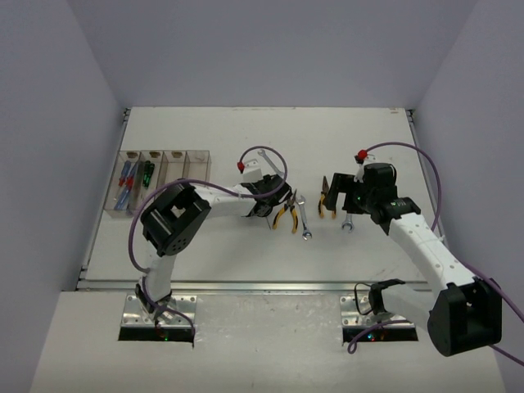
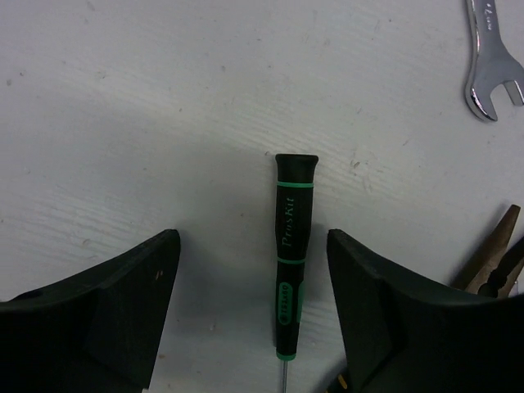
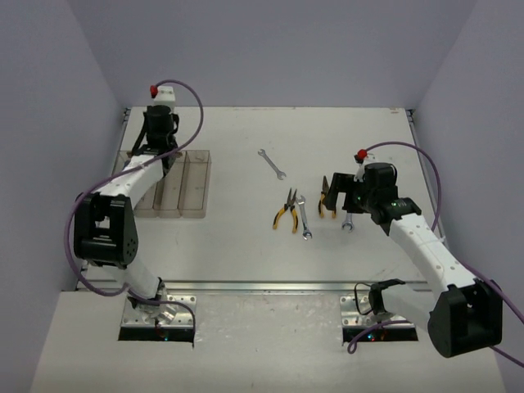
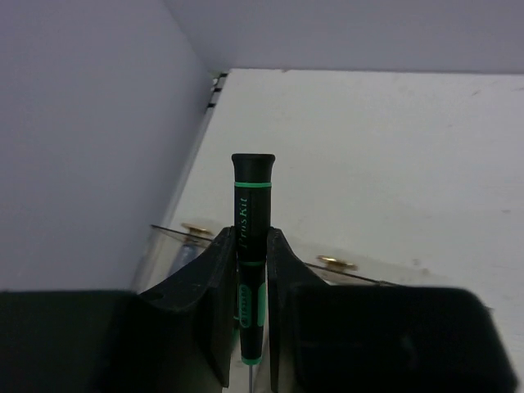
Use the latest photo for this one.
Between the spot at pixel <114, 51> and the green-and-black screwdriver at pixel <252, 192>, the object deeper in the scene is the spot at pixel <114, 51>.
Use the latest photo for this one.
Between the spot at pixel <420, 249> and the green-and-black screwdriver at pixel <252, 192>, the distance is 0.242 m.
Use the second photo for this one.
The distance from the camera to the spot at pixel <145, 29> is 0.143 m.
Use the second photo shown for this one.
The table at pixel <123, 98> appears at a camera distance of 0.145 m.
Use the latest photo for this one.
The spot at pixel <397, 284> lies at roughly 0.302 m from the camera.
